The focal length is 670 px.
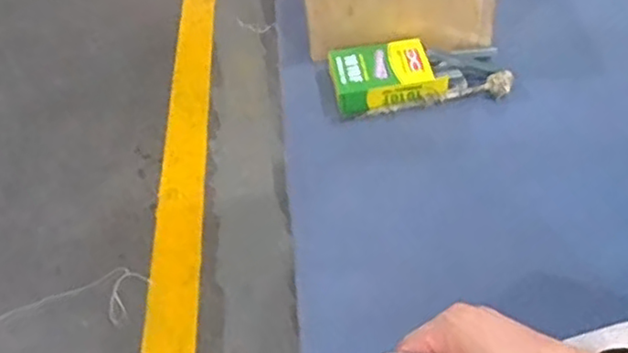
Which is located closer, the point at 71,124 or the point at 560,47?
the point at 560,47

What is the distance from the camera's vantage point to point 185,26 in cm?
203.4

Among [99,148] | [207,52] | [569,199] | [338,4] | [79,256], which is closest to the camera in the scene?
[569,199]

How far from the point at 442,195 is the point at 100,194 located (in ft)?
3.997

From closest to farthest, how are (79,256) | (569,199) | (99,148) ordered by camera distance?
(569,199) → (79,256) → (99,148)

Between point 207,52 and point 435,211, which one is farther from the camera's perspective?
point 207,52

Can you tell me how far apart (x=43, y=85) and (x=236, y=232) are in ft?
2.674

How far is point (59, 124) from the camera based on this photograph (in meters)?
1.866

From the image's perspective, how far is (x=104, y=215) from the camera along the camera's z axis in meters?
1.658

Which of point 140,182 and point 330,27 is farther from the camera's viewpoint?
point 140,182

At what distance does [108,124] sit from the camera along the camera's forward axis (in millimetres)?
1820

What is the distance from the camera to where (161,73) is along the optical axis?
1939 millimetres

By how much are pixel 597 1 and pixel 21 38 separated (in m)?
1.863

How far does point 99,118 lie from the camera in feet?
6.060

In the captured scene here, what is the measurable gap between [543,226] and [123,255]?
117.0 cm

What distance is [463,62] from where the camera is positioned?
2.465 feet

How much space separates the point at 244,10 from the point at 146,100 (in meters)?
0.436

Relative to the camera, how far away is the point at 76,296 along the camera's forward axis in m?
1.540

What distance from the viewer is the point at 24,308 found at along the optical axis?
5.029 ft

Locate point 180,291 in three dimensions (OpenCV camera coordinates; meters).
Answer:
(-0.289, 0.245, 1.505)

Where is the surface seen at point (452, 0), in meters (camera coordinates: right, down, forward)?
(0.157, -0.200, 0.733)

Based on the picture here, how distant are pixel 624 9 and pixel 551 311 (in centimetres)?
47.5

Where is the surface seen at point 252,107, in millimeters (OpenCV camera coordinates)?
(-169, -194, 1849)
